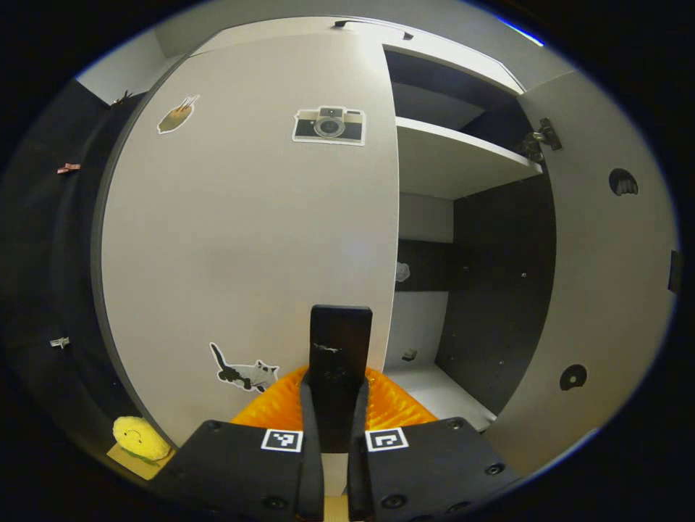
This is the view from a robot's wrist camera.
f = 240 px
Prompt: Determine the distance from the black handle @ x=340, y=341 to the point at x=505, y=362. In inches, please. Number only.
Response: 13.5

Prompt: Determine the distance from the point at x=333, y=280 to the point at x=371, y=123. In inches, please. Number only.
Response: 5.1

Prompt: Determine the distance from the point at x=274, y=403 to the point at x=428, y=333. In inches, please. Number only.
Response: 19.3

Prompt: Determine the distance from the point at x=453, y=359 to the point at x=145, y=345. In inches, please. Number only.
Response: 21.1

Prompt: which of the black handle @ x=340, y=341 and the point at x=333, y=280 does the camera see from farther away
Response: point at x=333, y=280

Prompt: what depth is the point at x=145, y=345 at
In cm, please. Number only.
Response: 12.3

